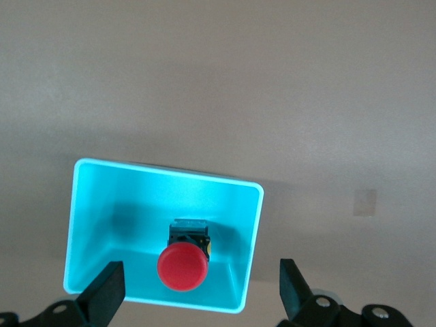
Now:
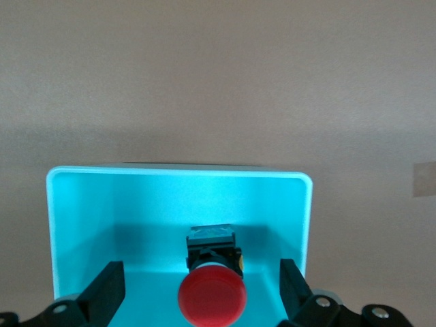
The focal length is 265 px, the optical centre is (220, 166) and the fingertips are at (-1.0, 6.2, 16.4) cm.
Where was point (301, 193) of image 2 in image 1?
[255, 199]
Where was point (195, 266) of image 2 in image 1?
[173, 243]
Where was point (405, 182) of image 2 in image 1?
[347, 203]
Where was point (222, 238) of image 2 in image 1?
[197, 229]
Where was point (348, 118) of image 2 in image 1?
[307, 148]
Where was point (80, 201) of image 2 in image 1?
[94, 186]
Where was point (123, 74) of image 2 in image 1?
[137, 93]
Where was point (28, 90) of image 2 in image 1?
[62, 97]
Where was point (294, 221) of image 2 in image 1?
[249, 221]
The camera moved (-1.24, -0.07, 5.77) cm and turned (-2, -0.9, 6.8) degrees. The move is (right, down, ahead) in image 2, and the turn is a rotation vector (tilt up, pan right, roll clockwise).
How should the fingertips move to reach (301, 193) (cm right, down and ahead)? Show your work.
Match in image 1: (255, 199)
Lens distortion: small
Without the rotation = (255, 199) rotated by (2, 0.9, -6.8) degrees = (262, 185)
Parallax in x = 262 − 301 = -39 px
Pixels from centre = 262 − 220 = 42 px
Depth = (focal length × move right − pixels from centre × move ahead) / parallax = (265 × (-1.24) − 42 × 5.77) / (-39) = (-328.6 − 242.34) / (-39) = -570.94 / (-39) = 14.6 cm
Right of the camera = (x − centre x) × depth / focal length = (301 − 220) × 14.6 / 265 = 4.5 cm
Down from the camera = (y − centre y) × depth / focal length = (193 − 166) × 14.6 / 265 = 1.5 cm
Offset = (right, down, depth) − fingertips = (4.5, 1.5, 14.6) − (-1.0, 6.2, 16.4) = (5.5, -4.7, -1.8) cm
Between the fingers? no
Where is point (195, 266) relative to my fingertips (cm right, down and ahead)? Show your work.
Match in image 1: (173, 243)
Lens distortion: small
Without the rotation = (173, 243) rotated by (2, 0.9, -6.8) degrees = (186, 238)
Parallax in y = 238 − 266 = -28 px
Pixels from centre = 238 − 166 = 72 px
Depth = (focal length × move down − pixels from centre × move ahead) / parallax = (265 × (-0.07) − 72 × 5.77) / (-28) = (-18.55 − 415.44) / (-28) = -433.99 / (-28) = 15.5 cm
Right of the camera = (x − centre x) × depth / focal length = (195 − 220) × 15.5 / 265 = -1.5 cm
Down from the camera = (y − centre y) × depth / focal length = (266 − 166) × 15.5 / 265 = 5.8 cm
Offset = (right, down, depth) − fingertips = (-1.5, 5.8, 15.5) − (-1.0, 6.2, 16.4) = (-0.5, -0.4, -0.9) cm
Between the fingers? yes
